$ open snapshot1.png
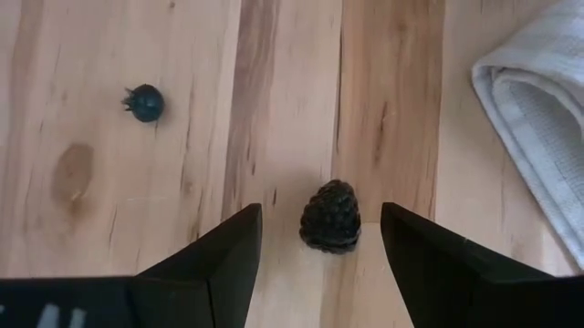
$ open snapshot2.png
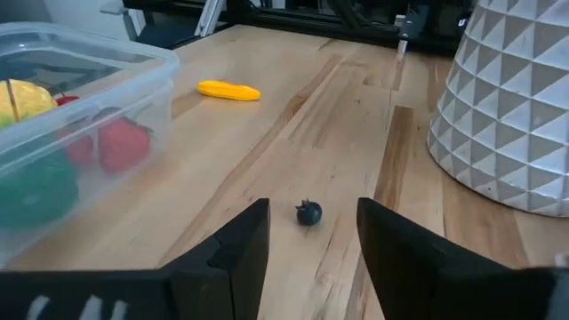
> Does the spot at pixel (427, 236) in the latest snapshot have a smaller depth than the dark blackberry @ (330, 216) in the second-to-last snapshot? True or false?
True.
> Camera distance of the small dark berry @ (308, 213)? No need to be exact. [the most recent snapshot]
7 inches.
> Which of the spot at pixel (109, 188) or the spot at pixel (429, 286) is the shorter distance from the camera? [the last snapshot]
The spot at pixel (429, 286).
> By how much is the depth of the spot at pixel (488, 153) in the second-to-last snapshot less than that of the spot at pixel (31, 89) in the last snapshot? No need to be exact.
3 inches.
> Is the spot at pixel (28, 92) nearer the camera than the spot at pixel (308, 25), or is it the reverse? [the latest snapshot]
The spot at pixel (28, 92).
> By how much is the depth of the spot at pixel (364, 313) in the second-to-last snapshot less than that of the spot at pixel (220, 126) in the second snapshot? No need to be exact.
5 inches.
